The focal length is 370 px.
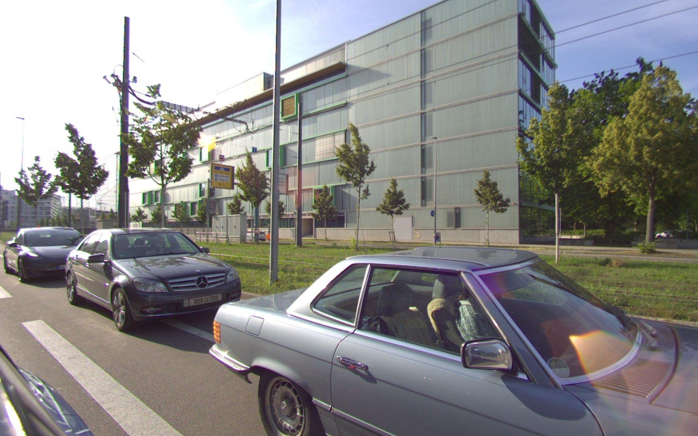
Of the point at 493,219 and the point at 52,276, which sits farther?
the point at 493,219

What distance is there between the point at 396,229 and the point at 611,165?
23.5m

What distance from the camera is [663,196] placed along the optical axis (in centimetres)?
2817

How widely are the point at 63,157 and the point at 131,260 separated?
16.2 metres

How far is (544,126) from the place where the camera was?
517 inches

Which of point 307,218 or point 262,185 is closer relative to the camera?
point 262,185

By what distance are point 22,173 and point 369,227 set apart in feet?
110

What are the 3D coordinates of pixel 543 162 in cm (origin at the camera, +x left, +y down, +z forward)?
(-716, -199, 1361)

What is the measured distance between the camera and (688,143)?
21696 mm

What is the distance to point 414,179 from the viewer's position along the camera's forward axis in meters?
42.7

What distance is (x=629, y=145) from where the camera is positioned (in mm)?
23194

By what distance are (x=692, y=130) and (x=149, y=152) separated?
92.4ft

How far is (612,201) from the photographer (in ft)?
108

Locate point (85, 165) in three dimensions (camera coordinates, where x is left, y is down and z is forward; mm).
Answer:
(13927, -2672, 19156)

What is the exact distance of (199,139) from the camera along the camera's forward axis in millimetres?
12963

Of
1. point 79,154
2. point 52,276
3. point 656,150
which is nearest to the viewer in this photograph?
point 52,276

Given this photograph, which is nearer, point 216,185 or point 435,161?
point 216,185

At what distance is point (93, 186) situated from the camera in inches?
766

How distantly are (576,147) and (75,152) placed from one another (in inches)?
911

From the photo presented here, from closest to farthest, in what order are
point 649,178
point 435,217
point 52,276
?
point 52,276, point 649,178, point 435,217

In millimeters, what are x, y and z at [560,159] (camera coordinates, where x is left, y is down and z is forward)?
(-7534, -2014, 13163)

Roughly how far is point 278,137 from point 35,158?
29125mm

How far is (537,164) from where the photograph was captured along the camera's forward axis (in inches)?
552
